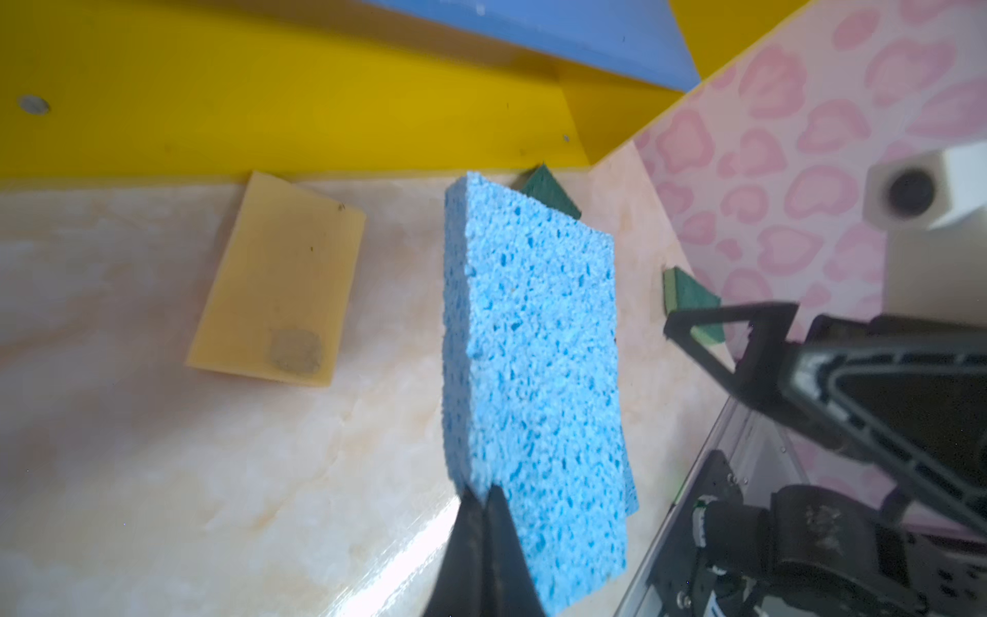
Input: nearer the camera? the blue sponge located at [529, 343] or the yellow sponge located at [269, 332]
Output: The blue sponge.
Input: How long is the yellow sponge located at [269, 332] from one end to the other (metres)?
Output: 0.112 metres.
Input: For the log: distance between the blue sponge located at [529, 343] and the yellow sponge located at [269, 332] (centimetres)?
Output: 15.9 centimetres.
